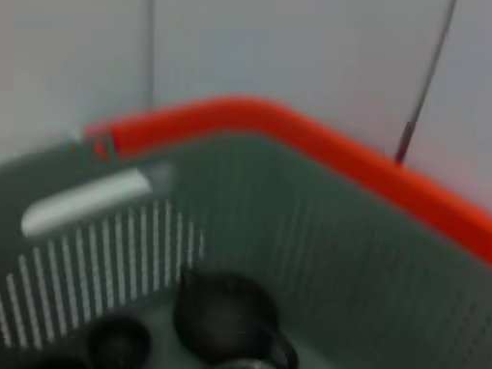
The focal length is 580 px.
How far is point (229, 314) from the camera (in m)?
0.44
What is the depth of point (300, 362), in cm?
45.4
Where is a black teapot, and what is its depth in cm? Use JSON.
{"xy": [225, 315], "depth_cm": 43.6}
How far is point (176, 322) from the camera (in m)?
0.46
